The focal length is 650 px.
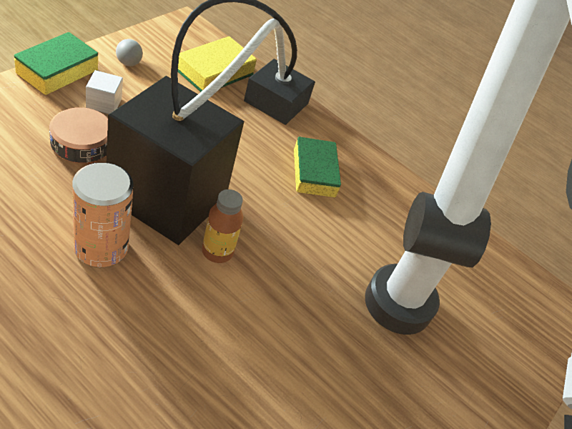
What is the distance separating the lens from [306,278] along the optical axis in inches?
33.70

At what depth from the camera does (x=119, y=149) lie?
78.8 centimetres

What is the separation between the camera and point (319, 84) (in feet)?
7.379

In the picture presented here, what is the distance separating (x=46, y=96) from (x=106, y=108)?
0.303ft

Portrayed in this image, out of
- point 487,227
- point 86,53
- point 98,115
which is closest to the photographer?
point 487,227

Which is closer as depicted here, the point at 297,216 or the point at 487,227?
the point at 487,227

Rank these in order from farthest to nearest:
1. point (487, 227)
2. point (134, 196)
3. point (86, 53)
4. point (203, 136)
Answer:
1. point (86, 53)
2. point (134, 196)
3. point (203, 136)
4. point (487, 227)

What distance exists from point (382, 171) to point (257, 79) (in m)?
0.247

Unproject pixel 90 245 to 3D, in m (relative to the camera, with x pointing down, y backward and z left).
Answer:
(0.036, -0.758, 0.229)

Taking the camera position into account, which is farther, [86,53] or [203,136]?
[86,53]

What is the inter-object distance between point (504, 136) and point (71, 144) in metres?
0.553

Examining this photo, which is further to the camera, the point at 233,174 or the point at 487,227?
the point at 233,174

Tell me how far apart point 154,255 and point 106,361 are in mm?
158

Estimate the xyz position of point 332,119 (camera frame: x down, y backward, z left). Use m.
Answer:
(-0.161, -1.093, -0.078)

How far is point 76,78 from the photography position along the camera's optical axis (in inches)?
39.57

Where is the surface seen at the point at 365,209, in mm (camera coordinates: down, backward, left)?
(-8, -968, -119)

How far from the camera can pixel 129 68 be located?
1.058m

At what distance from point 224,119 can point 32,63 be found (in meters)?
0.356

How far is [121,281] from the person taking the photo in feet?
2.585

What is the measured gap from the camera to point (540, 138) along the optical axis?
92.22 inches

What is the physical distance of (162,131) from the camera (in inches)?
29.91

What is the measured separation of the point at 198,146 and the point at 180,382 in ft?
0.883

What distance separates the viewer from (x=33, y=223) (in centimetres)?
81.5
